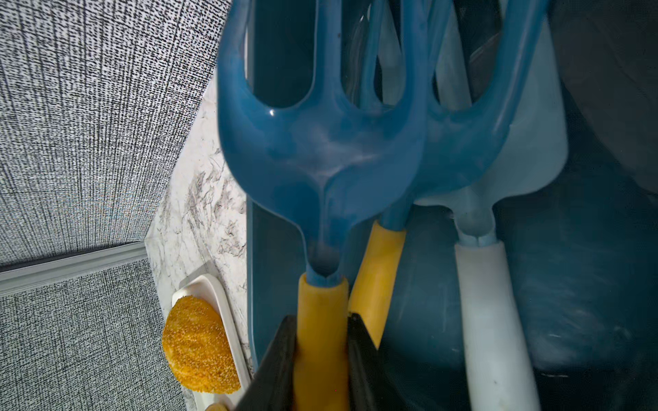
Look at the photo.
Input: Suppose a check flags an error unless the pale shovel seen at (491, 320) sits right of the gripper from the camera's view. Would the check pass?
Output: yes
Input: Does dragging the dark teal storage box seen at (588, 248) rightward take it away from the middle of the image?
Output: yes
